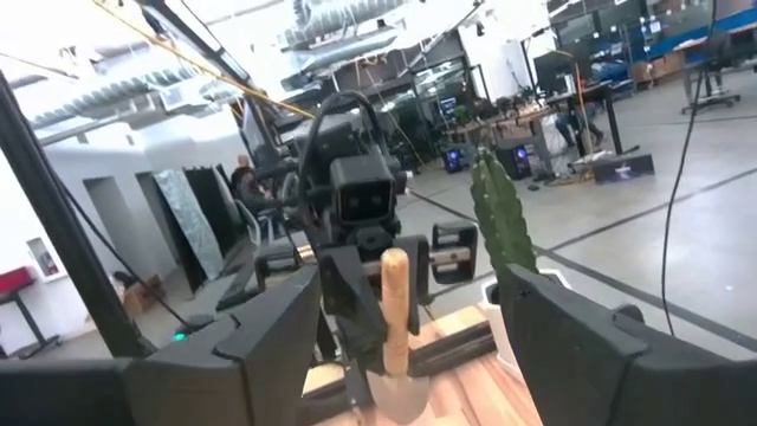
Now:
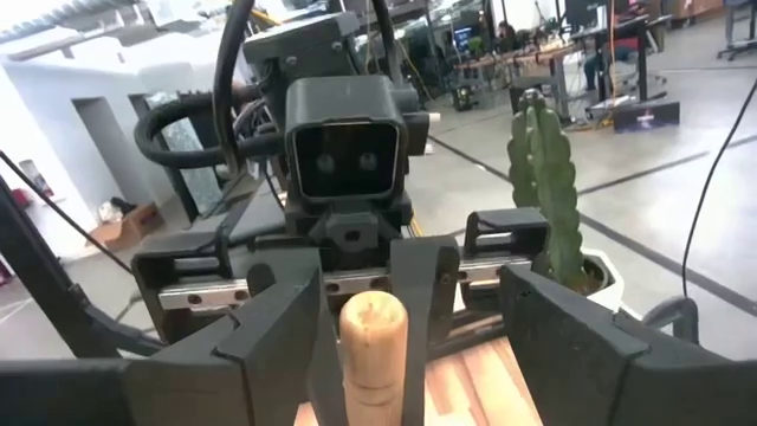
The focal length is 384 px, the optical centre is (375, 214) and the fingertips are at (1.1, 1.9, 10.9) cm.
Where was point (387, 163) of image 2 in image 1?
[386, 200]
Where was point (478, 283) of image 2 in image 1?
[442, 268]
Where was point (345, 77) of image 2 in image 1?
[361, 156]
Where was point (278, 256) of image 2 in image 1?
[335, 251]
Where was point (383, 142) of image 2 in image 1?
[384, 189]
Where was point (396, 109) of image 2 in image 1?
[389, 171]
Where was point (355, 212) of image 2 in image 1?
[371, 226]
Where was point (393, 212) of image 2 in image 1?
[390, 227]
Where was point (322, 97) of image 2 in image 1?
[351, 168]
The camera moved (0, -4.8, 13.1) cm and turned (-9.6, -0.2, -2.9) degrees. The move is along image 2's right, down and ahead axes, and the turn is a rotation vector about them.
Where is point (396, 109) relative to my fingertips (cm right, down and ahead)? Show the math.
Same point in image 1: (389, 171)
Lens distortion: small
Without the rotation = (389, 171) rotated by (9.6, 0.2, 2.9) degrees = (395, 105)
Shift in y = 105 - 109 = -4 px, too small to triangulate
Depth by eye ≈ 16.0 cm
Right of the camera = (x - centre x) × depth / focal length = (396 - 375) × 16.0 / 384 = 0.9 cm
Down from the camera = (y - centre y) × depth / focal length = (109 - 214) × 16.0 / 384 = -4.4 cm
Offset = (right, down, depth) - fingertips = (0.9, -4.4, 16.0) - (1.1, 1.9, 10.9) = (-0.2, -6.3, 5.1) cm
Is that point where the fingertips would close? no
